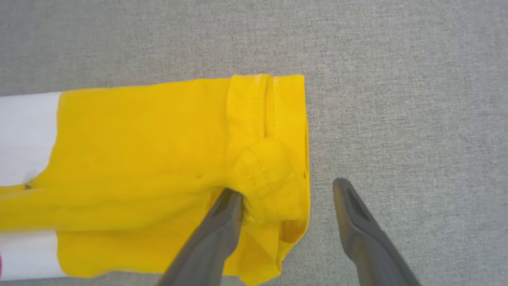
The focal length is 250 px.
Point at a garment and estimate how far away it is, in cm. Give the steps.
Pixel: (97, 168)
Endpoints: (133, 87), (133, 271)
Apparent size = 271 - 87 = 184 px
Real size ≈ 9.9 cm
Depth = focal length · real size / apparent size = 250 · 9.9 / 184 = 13.5 cm
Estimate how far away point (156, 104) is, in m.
0.131
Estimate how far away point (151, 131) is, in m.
0.129
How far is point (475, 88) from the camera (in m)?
0.147
